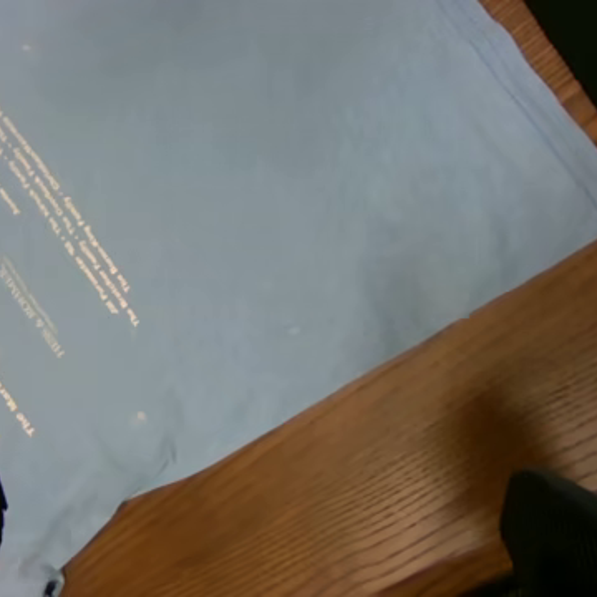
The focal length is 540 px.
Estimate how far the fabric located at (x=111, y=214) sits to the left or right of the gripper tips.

left 9 cm

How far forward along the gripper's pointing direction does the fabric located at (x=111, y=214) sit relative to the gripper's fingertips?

~25 cm

